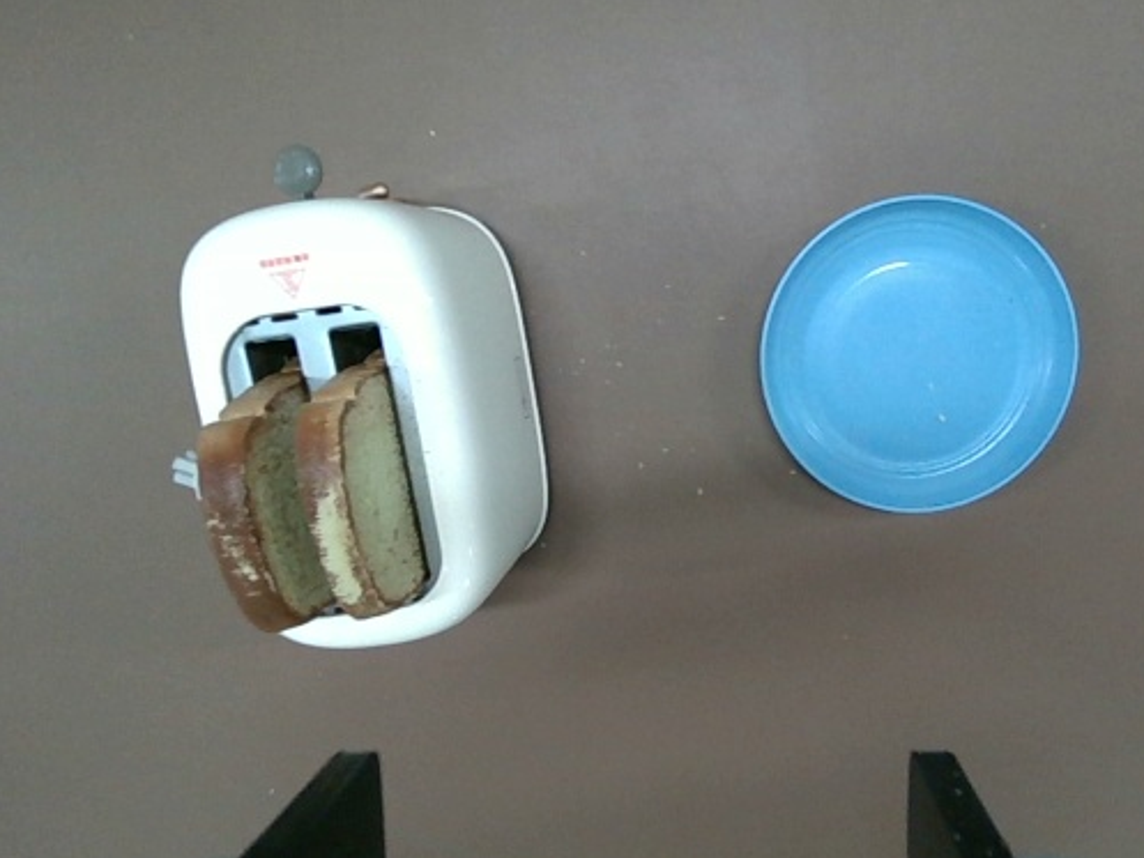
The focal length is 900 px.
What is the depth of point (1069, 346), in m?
0.557
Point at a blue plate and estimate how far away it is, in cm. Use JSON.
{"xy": [919, 353], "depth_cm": 57.3}
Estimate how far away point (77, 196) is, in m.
0.571
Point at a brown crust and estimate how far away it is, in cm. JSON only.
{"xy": [224, 445], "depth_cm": 36.6}
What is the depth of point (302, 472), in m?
0.359
